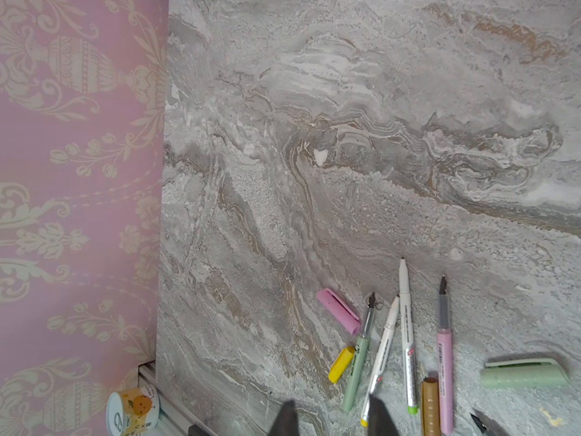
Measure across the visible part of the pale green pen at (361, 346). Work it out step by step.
Physical span ≈ 12.2 cm
Edges: (347, 412), (373, 293)
Span in the image = √((373 − 347)² + (412 − 293)²) = 122 px
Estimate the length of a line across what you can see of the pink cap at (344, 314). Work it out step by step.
Physical span ≈ 5.5 cm
Edges: (320, 290), (358, 329)
Span in the image = √((358 − 320)² + (329 − 290)²) = 54 px
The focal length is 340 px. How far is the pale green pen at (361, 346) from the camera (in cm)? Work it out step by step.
Distance = focal length × physical span ÷ span in the image = 340 × 12.2 ÷ 122 = 34.0 cm
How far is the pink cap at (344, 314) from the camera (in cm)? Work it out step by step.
Distance = focal length × physical span ÷ span in the image = 340 × 5.5 ÷ 54 = 34.6 cm
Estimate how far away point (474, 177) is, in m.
0.274
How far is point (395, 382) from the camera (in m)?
0.321
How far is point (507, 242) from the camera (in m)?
0.260
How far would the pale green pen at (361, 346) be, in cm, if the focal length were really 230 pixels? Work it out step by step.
Distance = focal length × physical span ÷ span in the image = 230 × 12.2 ÷ 122 = 23.0 cm
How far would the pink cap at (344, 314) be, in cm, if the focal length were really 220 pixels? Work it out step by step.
Distance = focal length × physical span ÷ span in the image = 220 × 5.5 ÷ 54 = 22.4 cm
